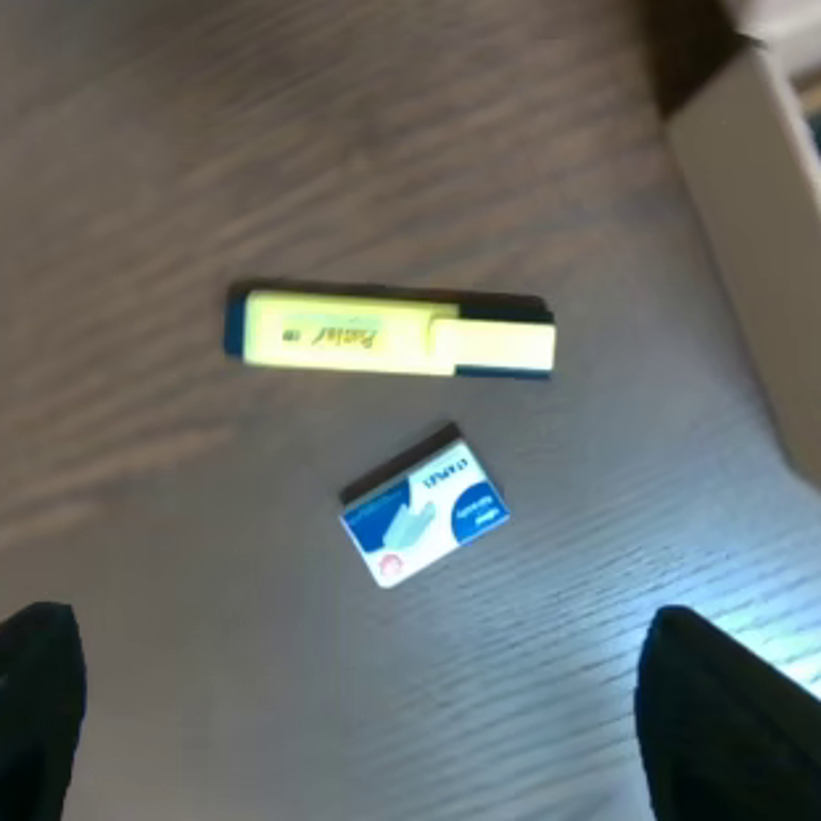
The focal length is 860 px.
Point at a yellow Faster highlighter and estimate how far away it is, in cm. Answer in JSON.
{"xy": [302, 331], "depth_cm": 30.4}
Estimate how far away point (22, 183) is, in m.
0.328
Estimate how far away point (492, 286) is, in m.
0.309
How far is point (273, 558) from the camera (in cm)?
32.5
